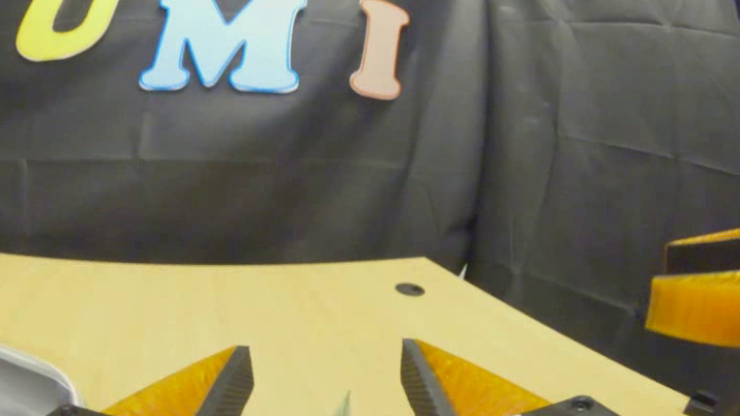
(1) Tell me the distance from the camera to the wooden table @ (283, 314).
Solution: 0.522m
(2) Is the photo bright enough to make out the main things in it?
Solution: Yes, the scene is brightly lit and the main things are easy to make out.
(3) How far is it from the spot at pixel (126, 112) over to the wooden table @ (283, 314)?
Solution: 0.663m
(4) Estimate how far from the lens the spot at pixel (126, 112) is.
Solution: 0.622m
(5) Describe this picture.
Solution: A light wooden table stands in front of black cloth with colourful letters on it, with black and orange gripper fingers at the bottom of the view.
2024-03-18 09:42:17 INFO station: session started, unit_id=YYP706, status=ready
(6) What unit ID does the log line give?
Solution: YYP706
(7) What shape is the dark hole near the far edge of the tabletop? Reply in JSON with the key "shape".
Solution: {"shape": "round"}
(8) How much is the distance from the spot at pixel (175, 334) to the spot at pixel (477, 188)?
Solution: 0.991m
